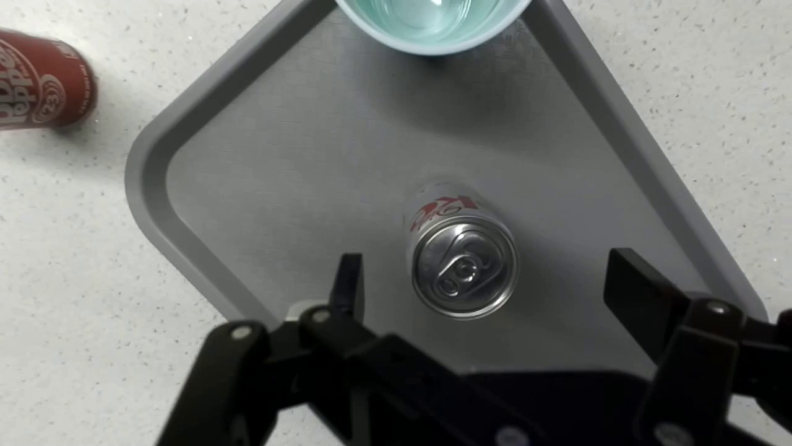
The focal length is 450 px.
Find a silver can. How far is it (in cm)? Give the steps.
Pixel: (463, 259)
Edges: (407, 254), (515, 245)
Apparent size = √((515 − 407)² + (254 − 245)²) = 108 px
Physical size ≈ 5.4 cm
Depth = focal length × physical size / apparent size = 450 × 5.4 / 108 = 22.5 cm
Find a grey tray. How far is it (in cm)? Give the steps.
Pixel: (281, 160)
Edges: (126, 176), (685, 189)
Apparent size = √((685 − 126)² + (189 − 176)²) = 559 px
Physical size ≈ 37.3 cm
Depth = focal length × physical size / apparent size = 450 × 37.3 / 559 = 30.0 cm
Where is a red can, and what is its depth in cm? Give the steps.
Pixel: (47, 82)
Edges: (48, 39), (48, 127)
Apparent size = 127 − 39 = 88 px
Physical size ≈ 5.0 cm
Depth = focal length × physical size / apparent size = 450 × 5.0 / 88 = 25.6 cm
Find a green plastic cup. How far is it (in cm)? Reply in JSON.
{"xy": [422, 26], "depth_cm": 29.0}
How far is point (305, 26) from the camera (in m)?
0.294
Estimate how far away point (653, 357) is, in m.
0.135
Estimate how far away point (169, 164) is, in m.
0.313
